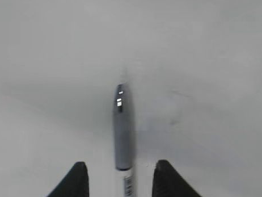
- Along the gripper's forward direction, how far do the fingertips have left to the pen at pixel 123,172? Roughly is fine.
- Approximately 6 centimeters
